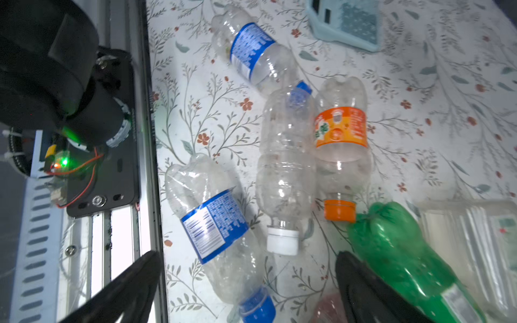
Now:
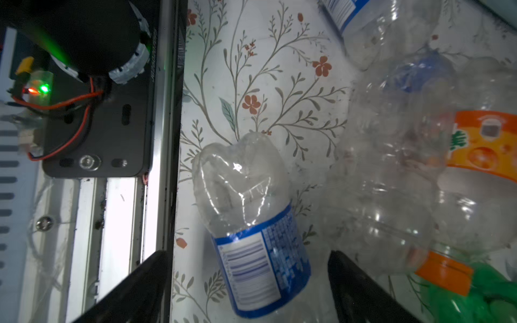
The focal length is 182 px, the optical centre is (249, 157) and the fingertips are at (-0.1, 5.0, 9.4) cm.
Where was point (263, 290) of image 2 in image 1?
[212, 240]
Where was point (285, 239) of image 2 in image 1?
[223, 208]
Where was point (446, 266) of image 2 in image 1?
[340, 206]
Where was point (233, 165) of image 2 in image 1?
[187, 173]
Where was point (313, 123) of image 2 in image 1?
[247, 141]
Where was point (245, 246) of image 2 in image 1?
[198, 216]
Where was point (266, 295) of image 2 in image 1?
[215, 243]
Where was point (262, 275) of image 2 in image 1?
[211, 231]
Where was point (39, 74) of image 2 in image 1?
[60, 154]
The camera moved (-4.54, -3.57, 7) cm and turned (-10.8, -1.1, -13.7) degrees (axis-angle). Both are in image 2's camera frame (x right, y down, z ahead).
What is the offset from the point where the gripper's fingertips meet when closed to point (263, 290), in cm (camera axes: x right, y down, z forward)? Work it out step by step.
Same point in image 1: (212, 240)
Lens distortion: small
Without the rotation = (212, 240) rotated by (10.8, 1.1, 13.7) degrees = (204, 192)
Shift in y = 192 - 290 = -98 px
Pixels from centre = 192 - 157 = 35 px
Depth = (focal length · move down - pixels from centre · move ahead) / shift = (182 · (-3.57) - 35 · 7) / (-98) = (-649.74 - 245) / (-98) = -894.74 / (-98) = 9.1 cm
Right of the camera ≈ 0.7 cm
Down from the camera ≈ 6.3 cm
From the fingertips = (right, down, depth) - fingertips = (0.7, 6.3, 9.1) - (-0.1, 5.0, 9.4) = (0.8, 1.3, -0.3) cm
Between the fingers? yes
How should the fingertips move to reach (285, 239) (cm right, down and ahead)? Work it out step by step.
Same point in image 1: (223, 208)
Lens distortion: small
Without the rotation = (223, 208) rotated by (10.8, 1.1, 13.7) degrees = (220, 166)
Shift in y = 166 - 239 = -73 px
Pixels from centre = 166 - 157 = 9 px
Depth = (focal length · move down - pixels from centre · move ahead) / shift = (182 · (-3.57) - 9 · 7) / (-73) = (-649.74 - 63) / (-73) = -712.74 / (-73) = 9.8 cm
Right of the camera ≈ 2.0 cm
Down from the camera ≈ 4.2 cm
From the fingertips = (right, down, depth) - fingertips = (2.0, 4.2, 9.8) - (-0.1, 5.0, 9.4) = (2.1, -0.8, 0.4) cm
Between the fingers? maybe
